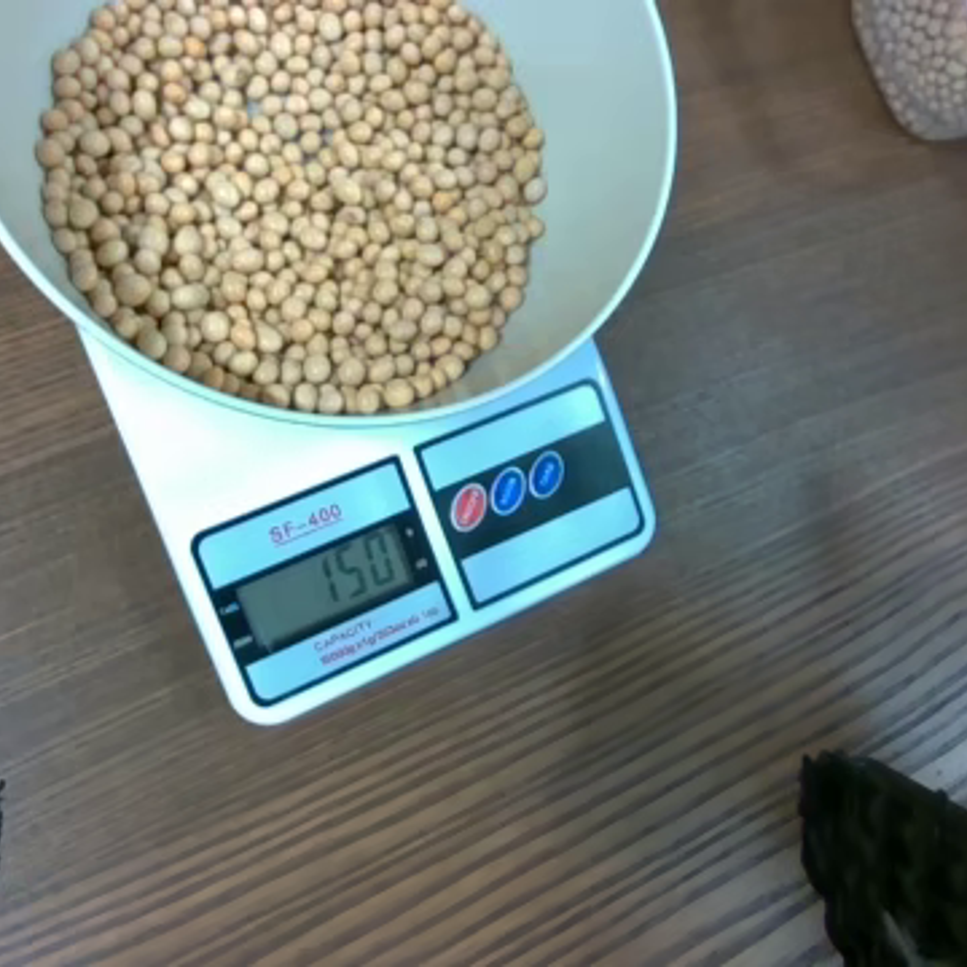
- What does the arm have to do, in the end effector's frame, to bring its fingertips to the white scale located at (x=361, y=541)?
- left by 1.8 cm, then down by 6.1 cm, then forward by 16.2 cm
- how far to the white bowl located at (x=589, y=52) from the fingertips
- 21.3 cm
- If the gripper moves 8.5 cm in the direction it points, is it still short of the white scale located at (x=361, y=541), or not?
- yes
